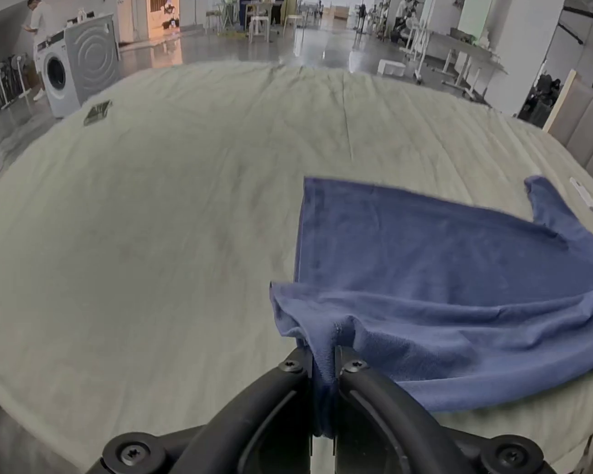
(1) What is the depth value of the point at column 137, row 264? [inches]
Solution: The camera is 10.3in from the point at column 137, row 264.
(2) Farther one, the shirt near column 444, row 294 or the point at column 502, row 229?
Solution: The farther one is the point at column 502, row 229.
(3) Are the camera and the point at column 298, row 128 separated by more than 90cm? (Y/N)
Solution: N.
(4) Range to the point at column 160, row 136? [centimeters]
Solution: The depth is 44.6cm.
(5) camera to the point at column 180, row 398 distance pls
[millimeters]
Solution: Its depth is about 181mm.
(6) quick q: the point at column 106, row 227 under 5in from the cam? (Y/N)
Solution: N.
